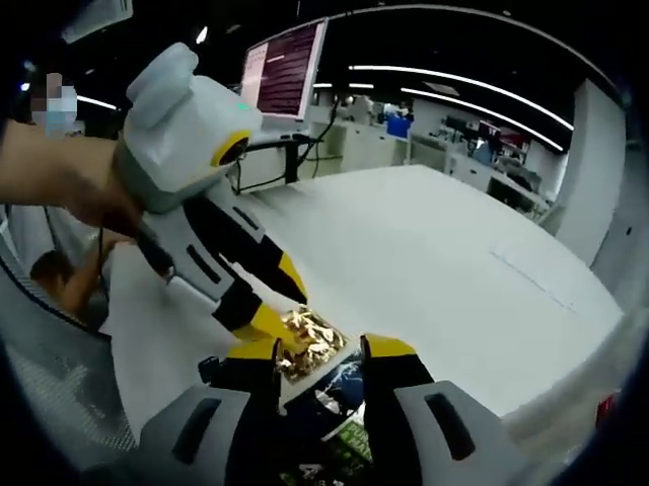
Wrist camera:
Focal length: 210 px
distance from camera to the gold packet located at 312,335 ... 187 millimeters.
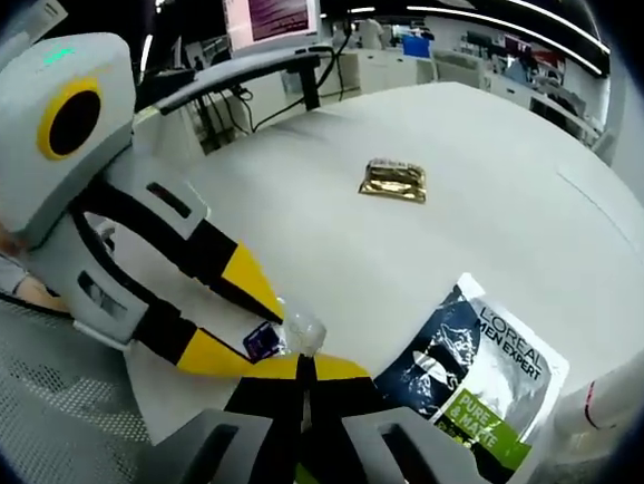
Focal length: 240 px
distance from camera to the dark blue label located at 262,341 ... 130 millimeters.
